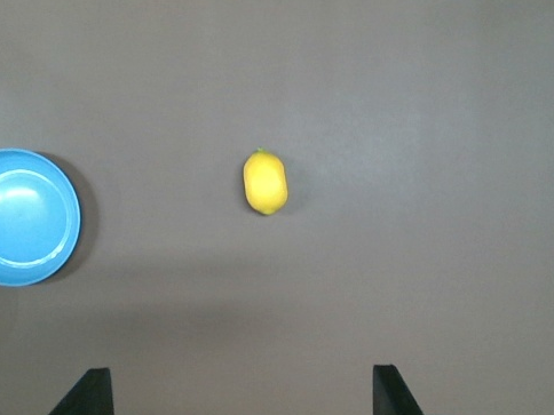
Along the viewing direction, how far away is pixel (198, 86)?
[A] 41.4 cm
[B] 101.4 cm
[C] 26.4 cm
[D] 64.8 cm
D
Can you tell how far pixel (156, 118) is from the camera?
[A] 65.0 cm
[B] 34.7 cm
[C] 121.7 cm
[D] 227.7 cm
A
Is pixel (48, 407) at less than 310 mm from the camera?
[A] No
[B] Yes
A
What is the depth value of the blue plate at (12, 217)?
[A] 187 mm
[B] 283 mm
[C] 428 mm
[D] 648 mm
D
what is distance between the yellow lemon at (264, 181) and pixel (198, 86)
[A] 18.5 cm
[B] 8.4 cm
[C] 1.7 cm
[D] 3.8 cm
A
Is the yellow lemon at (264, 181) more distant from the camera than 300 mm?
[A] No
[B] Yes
B
